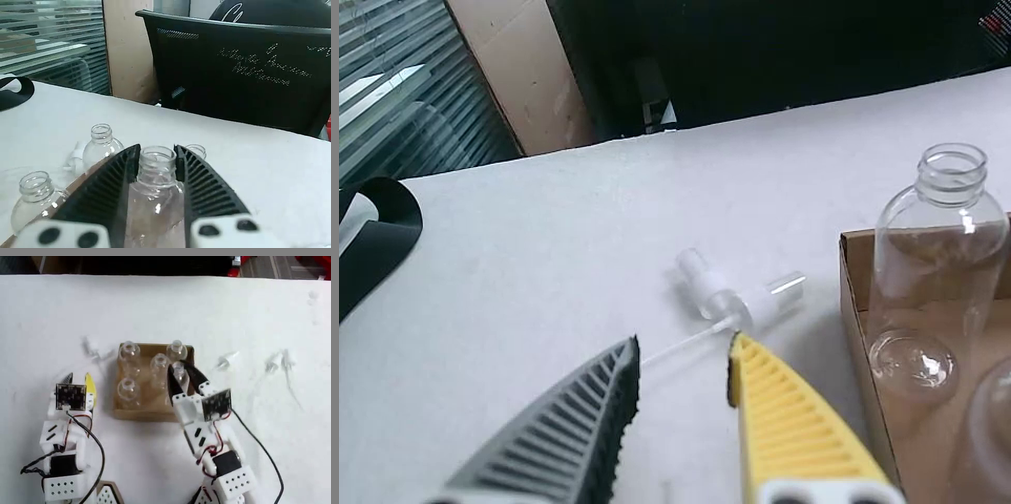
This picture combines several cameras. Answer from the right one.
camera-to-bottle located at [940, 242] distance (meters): 0.164
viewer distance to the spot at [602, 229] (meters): 0.376
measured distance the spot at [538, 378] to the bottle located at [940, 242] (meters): 0.220
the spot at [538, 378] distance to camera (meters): 0.278
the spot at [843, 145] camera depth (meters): 0.386
